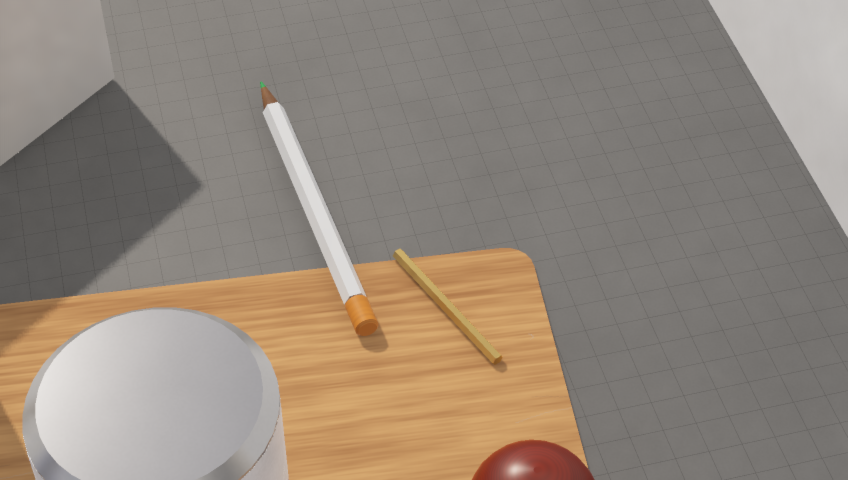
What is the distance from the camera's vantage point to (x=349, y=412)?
1.808ft

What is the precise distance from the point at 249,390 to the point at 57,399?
4.9 cm

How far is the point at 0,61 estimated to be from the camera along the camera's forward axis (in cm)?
60.3

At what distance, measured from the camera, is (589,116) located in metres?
0.654

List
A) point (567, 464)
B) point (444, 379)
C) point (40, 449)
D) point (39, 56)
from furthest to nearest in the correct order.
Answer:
point (39, 56) > point (444, 379) > point (567, 464) > point (40, 449)

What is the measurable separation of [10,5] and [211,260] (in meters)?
0.122

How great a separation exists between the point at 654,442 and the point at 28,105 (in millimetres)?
280

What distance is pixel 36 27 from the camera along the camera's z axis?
2.004 ft

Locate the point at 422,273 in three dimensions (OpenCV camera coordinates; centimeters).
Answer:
(-0.1, 1.2, 58.9)

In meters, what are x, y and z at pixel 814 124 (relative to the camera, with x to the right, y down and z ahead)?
(0.185, -0.055, 0.747)

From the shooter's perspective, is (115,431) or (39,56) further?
(39,56)

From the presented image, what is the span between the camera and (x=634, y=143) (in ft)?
2.111

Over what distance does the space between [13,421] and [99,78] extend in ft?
0.560

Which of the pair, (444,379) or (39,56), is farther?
(39,56)

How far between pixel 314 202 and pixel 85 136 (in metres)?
0.107

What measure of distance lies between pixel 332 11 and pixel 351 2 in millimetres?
10

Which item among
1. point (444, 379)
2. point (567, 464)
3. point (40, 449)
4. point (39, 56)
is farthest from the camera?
point (39, 56)

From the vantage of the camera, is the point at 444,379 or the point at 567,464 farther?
the point at 444,379

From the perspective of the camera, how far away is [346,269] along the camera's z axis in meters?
0.584

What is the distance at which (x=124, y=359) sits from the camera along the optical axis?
0.413 meters

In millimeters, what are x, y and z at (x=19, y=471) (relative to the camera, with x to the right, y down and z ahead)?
(-137, 78, 534)

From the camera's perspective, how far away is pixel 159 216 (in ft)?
2.018

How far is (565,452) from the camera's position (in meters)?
0.495
